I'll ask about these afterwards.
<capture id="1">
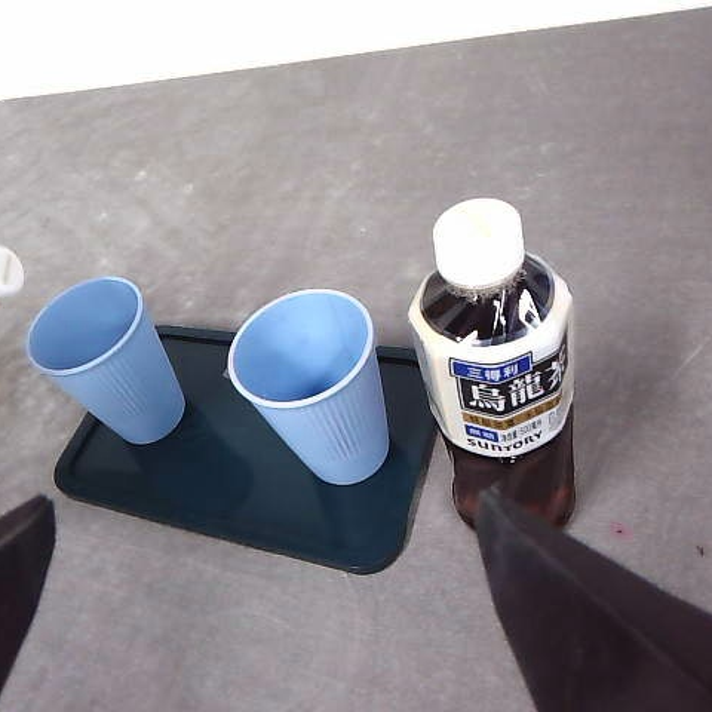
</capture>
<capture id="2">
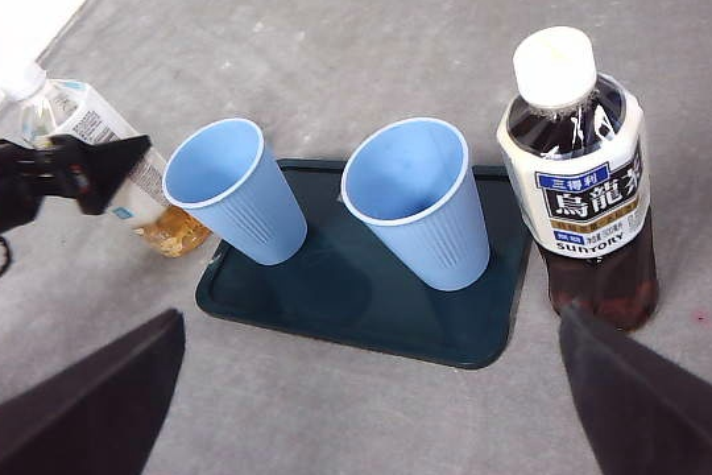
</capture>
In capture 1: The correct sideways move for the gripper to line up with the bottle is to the right.
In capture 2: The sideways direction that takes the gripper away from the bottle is left.
